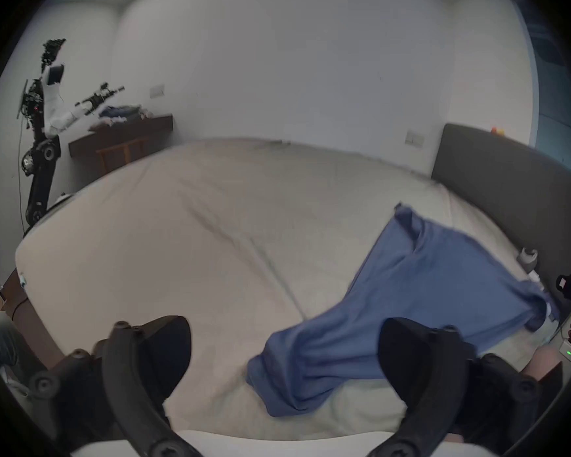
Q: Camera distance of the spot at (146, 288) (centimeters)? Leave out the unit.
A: 20.9
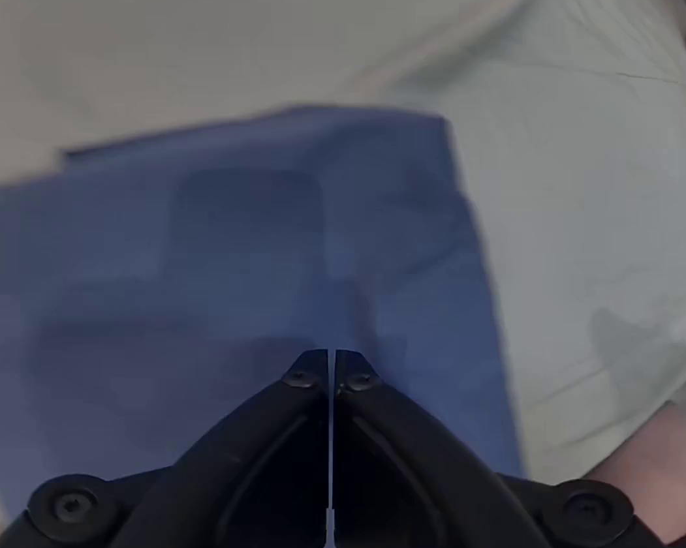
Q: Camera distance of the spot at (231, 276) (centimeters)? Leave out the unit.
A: 15.0
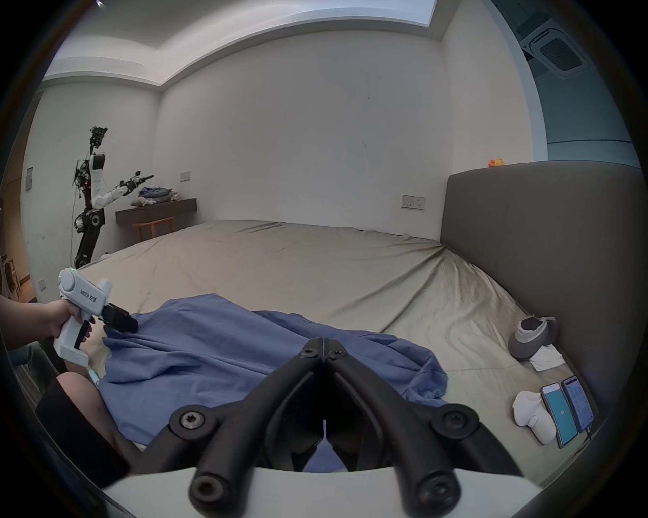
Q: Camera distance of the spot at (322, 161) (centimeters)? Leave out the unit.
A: 129.7
